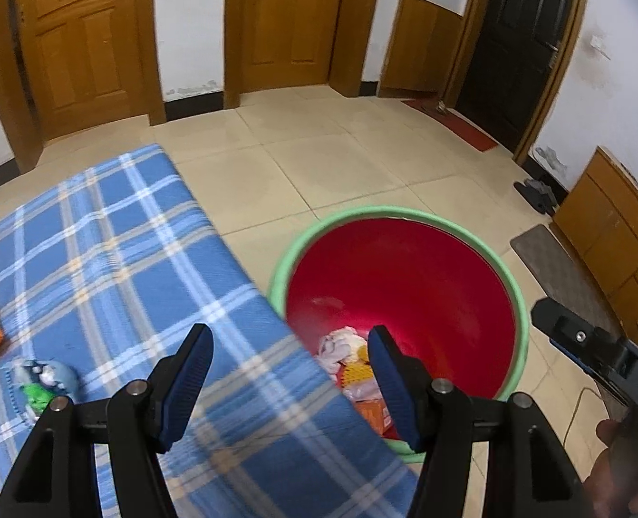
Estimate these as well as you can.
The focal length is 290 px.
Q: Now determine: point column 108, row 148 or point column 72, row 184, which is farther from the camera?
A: point column 108, row 148
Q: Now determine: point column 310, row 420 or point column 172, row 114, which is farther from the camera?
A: point column 172, row 114
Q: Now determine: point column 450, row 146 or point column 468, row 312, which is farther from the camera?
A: point column 450, row 146
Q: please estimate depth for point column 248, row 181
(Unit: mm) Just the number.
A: 1137
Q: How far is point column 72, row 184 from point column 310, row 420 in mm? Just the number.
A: 338
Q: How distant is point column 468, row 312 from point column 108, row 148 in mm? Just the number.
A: 1682
